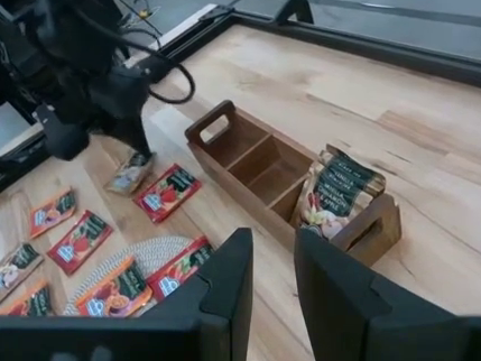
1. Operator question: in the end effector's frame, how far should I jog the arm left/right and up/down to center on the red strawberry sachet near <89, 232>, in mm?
205 mm to the left; 176 mm down
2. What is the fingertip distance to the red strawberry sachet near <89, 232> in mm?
417 mm
